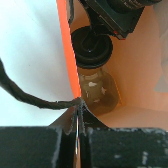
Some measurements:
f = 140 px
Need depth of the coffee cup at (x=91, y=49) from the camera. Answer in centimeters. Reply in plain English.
Depth: 26.4 cm.
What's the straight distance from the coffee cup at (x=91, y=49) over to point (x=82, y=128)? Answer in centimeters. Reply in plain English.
I'd say 21.1 cm.
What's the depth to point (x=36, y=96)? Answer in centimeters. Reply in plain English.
Maybe 36.7 cm.
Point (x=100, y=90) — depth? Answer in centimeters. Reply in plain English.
It's about 37.2 cm away.
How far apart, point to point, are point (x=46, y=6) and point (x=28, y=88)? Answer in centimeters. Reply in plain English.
~23.9 cm
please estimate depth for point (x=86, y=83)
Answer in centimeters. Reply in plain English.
It's 37.2 cm away.
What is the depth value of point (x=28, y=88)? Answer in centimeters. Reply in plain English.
It's about 36.7 cm away.
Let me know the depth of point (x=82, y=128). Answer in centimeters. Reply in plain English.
That's 7.4 cm.
